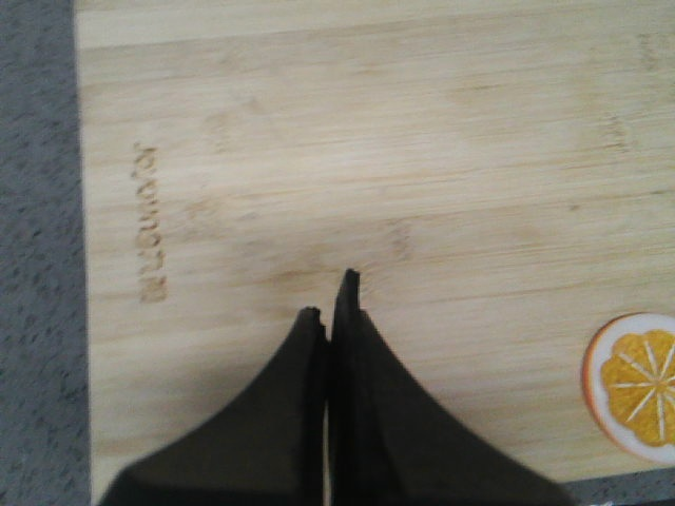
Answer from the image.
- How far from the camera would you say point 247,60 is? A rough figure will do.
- 24 cm
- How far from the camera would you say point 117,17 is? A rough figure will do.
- 24 cm
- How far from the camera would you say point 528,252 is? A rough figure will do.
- 22 cm
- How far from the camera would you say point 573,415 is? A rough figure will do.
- 20 cm
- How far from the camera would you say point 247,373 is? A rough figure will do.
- 20 cm
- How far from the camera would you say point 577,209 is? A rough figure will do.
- 22 cm
